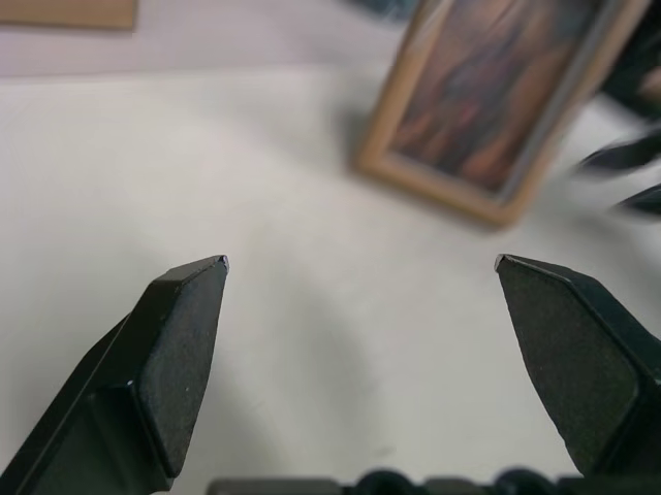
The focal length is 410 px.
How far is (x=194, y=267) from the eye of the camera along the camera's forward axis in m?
0.09

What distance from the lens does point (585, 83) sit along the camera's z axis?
9.36 inches

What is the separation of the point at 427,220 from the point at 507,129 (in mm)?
77

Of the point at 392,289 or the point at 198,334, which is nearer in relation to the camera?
the point at 198,334

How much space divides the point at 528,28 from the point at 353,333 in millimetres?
204

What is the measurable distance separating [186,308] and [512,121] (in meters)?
0.24

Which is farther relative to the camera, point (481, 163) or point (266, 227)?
point (481, 163)

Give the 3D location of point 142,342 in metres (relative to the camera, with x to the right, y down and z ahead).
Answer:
(-0.030, 0.015, 0.064)

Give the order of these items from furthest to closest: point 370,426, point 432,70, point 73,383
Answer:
1. point 432,70
2. point 370,426
3. point 73,383

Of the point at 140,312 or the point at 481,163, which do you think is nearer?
the point at 140,312

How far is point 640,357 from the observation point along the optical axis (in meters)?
0.06

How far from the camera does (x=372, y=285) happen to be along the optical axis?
19.4cm

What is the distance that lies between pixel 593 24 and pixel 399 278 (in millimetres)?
189

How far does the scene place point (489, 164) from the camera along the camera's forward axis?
254 millimetres

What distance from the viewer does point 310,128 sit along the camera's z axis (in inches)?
10.34

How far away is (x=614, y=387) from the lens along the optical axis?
6.4cm

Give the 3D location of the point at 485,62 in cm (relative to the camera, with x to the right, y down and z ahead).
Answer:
(9.2, -11.0, 23.8)

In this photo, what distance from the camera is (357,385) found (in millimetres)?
157

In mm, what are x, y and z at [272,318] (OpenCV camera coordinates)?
(-23, 28, 163)

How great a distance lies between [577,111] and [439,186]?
3.65 inches

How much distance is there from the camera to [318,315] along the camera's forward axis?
0.17 meters

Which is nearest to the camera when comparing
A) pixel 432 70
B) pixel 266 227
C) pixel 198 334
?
pixel 198 334

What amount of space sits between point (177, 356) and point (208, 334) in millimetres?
19
